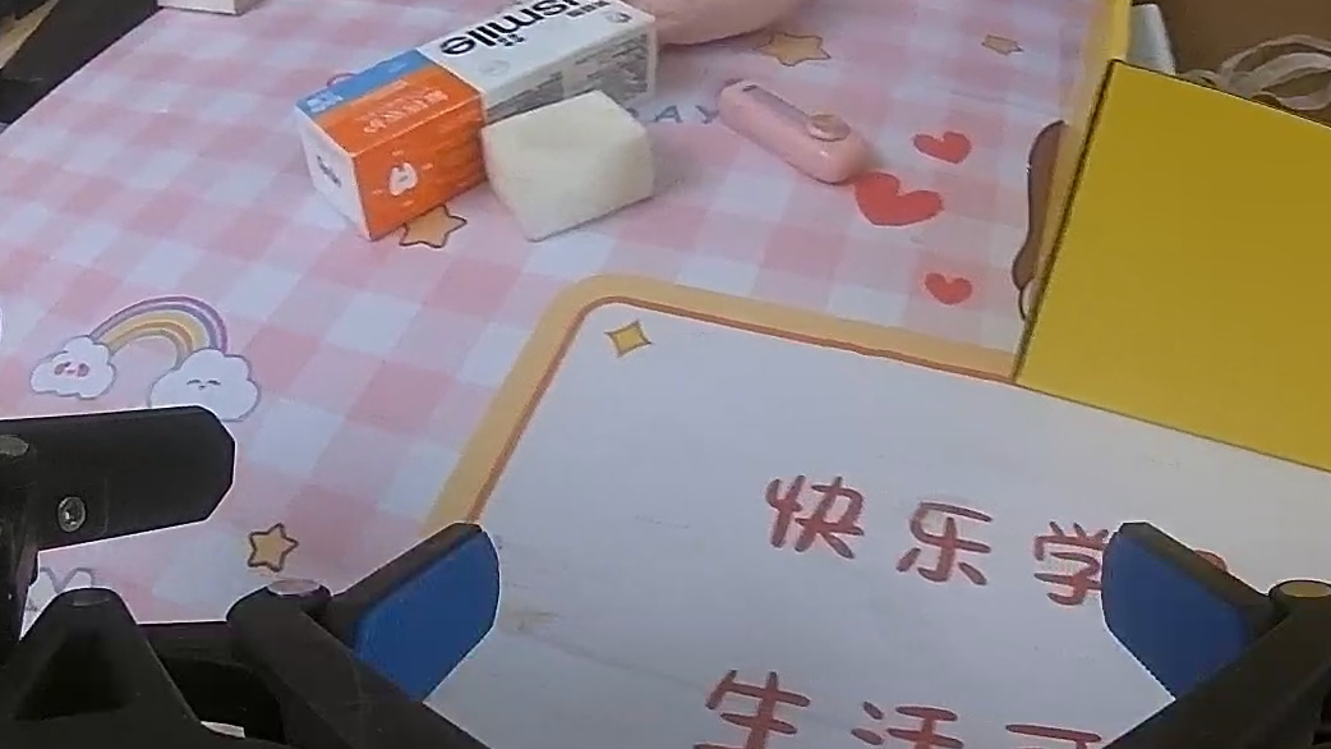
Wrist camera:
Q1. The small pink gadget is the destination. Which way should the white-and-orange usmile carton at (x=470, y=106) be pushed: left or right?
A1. Right

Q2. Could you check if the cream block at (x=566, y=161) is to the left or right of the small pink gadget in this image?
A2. Left

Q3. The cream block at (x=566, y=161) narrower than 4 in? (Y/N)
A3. Y

